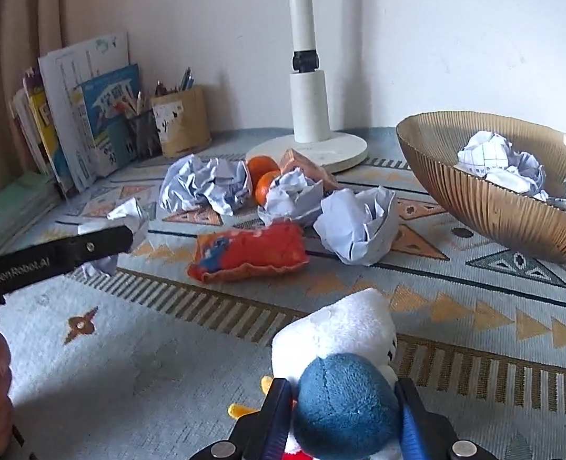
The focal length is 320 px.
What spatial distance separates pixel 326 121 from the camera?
0.430m

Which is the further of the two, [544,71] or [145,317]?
[544,71]

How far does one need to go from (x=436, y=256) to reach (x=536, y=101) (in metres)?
0.312

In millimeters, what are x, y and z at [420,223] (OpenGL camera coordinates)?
(115, 9, -258)

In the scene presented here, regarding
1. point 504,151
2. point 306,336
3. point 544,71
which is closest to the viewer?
point 306,336

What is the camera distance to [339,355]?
0.331 ft

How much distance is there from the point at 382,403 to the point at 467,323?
0.352 ft

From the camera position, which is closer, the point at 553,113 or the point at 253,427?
the point at 253,427

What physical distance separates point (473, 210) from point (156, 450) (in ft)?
0.751

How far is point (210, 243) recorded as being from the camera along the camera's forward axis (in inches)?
9.34

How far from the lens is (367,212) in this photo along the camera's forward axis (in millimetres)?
200

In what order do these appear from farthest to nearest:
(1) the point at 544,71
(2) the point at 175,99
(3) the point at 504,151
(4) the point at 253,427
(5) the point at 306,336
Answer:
(2) the point at 175,99 > (1) the point at 544,71 > (3) the point at 504,151 > (5) the point at 306,336 > (4) the point at 253,427

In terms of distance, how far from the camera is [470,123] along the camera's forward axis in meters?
0.321

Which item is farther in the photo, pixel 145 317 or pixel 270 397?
pixel 145 317

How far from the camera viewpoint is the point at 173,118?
0.515 metres

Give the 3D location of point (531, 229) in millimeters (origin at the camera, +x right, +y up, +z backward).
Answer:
(141, 8, -149)

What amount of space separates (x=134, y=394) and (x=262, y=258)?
119 mm

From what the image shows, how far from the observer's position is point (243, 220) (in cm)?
30.6

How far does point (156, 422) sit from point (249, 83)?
0.518m

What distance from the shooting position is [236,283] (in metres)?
0.226

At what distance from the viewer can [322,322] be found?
11.9 centimetres

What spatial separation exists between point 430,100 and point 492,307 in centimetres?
33.7

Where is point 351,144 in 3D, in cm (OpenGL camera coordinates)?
(8.5, 11.4, -40.9)
